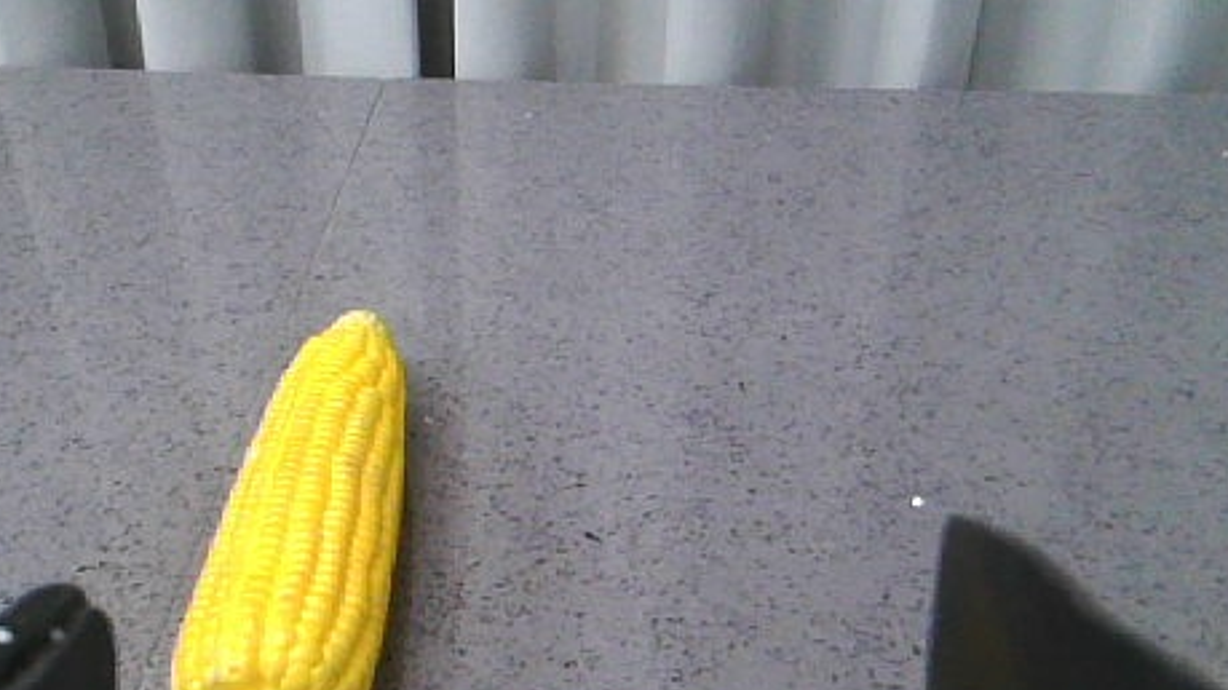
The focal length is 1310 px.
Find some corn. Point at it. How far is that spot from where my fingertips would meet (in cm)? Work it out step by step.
Where the fingertips would meet: pixel (539, 670), depth: about 11.7 cm
Corn: pixel (303, 536), depth: about 34.8 cm
Forward = object depth - fingertip depth = 34.8 - 11.7 = 23.1 cm
Right of the fingertips: about -5.6 cm
Down from the fingertips: about 2.8 cm
Distance = sqrt(forward^2 + right^2 + down^2) = sqrt(23.1^2 + (-5.6)^2 + 2.8^2) = 23.9 cm
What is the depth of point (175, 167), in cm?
63.6
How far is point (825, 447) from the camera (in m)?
0.452
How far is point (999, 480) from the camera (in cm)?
43.7
